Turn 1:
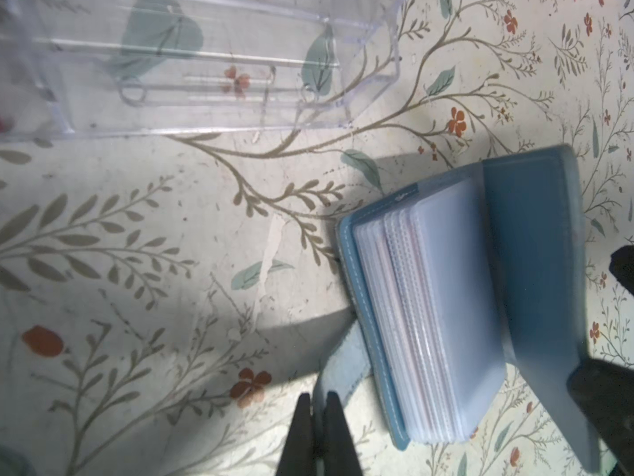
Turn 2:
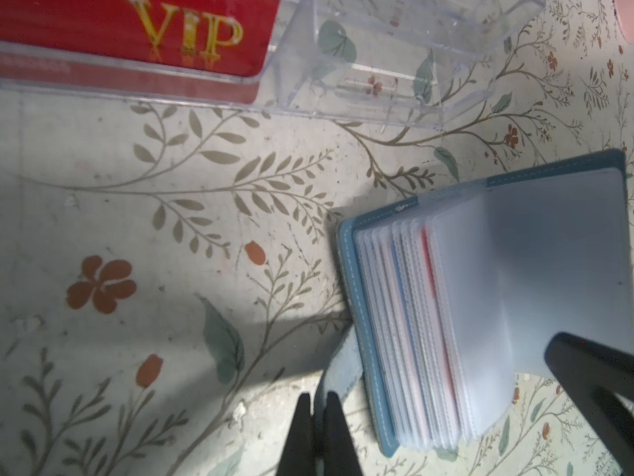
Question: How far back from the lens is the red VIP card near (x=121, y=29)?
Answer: 7.8 cm.

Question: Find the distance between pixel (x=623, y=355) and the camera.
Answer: 8.8 cm.

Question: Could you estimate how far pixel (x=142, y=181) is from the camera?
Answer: 9.5 cm.

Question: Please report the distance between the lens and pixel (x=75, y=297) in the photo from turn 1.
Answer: 8.4 cm.

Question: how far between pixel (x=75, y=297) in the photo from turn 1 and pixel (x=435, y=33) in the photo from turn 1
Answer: 19.2 cm.

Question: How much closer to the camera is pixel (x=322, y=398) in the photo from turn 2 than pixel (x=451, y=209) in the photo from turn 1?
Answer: 2.9 cm.

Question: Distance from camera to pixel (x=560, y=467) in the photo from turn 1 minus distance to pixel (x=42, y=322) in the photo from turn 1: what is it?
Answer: 15.2 cm.

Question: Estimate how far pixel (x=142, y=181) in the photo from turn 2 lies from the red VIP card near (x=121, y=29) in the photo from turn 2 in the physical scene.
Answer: 3.9 cm.

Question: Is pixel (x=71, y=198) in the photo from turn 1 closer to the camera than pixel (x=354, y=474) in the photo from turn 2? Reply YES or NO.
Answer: NO.

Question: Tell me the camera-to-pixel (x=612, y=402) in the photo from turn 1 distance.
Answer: 8.7 cm.

